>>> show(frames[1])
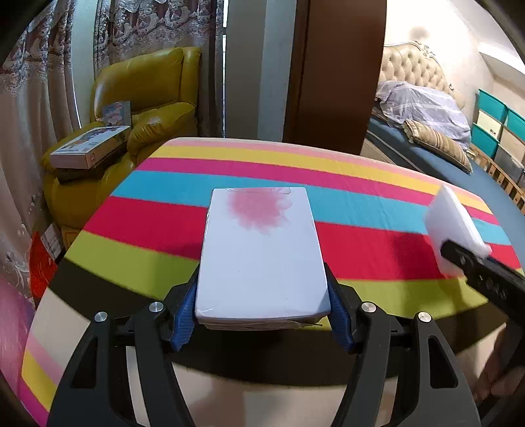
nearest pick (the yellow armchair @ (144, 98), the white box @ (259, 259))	white box
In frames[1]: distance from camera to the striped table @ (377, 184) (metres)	0.268
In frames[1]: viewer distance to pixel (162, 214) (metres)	0.200
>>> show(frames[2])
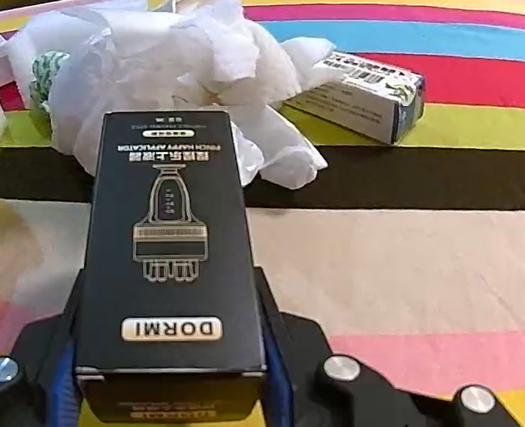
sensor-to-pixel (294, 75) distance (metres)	0.199
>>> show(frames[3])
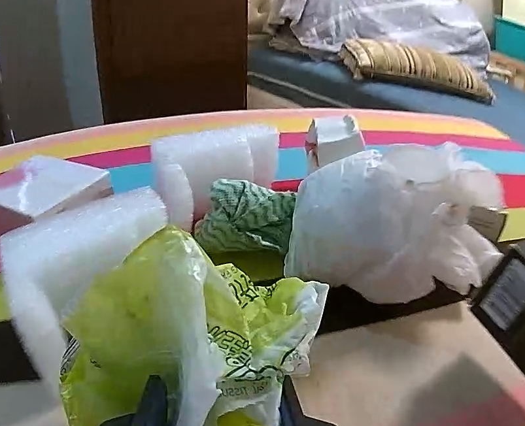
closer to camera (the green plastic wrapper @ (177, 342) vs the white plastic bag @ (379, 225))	green plastic wrapper
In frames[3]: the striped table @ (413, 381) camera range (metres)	0.165
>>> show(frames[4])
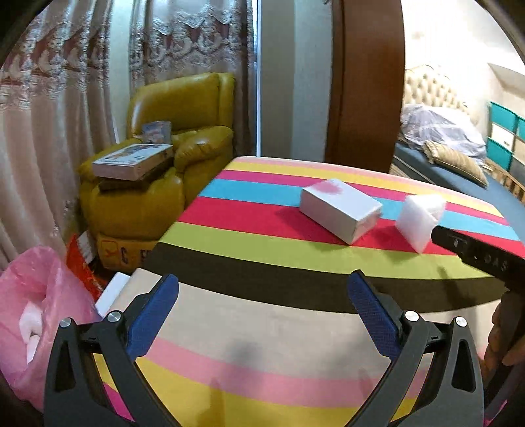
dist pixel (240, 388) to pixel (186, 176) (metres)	0.837
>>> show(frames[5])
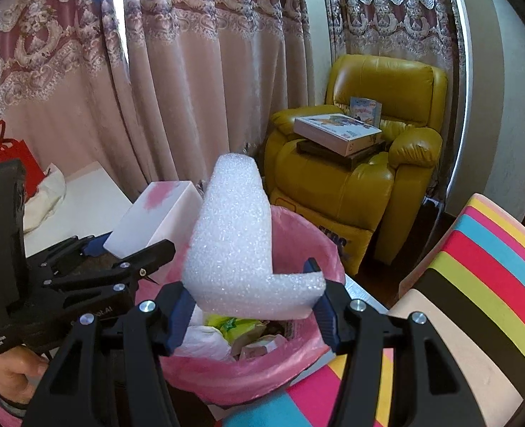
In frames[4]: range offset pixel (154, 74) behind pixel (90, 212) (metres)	0.459
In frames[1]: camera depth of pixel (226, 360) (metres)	0.105
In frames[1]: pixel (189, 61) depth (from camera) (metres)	0.944
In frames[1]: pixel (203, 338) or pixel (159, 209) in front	pixel (203, 338)
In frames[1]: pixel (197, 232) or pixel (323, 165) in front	pixel (197, 232)
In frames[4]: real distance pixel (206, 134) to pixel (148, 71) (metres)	1.152
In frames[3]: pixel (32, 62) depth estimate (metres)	1.199
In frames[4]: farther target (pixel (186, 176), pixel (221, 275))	pixel (186, 176)
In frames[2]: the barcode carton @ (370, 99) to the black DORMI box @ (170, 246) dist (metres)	0.150
